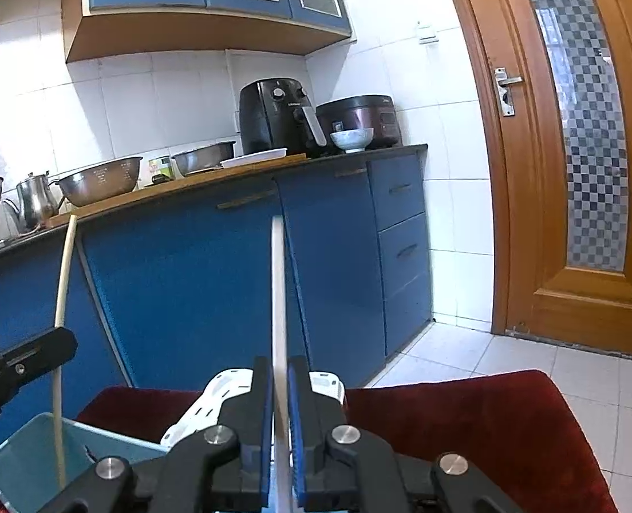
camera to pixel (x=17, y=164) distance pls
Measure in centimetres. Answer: 73.0
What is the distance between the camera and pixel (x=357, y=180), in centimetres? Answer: 105.4
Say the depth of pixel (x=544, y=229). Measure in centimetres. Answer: 111.2
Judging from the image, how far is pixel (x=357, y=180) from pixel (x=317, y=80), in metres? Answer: 0.816
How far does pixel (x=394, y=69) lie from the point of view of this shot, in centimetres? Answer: 130.3
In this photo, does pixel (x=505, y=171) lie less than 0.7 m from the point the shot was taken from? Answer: Nope
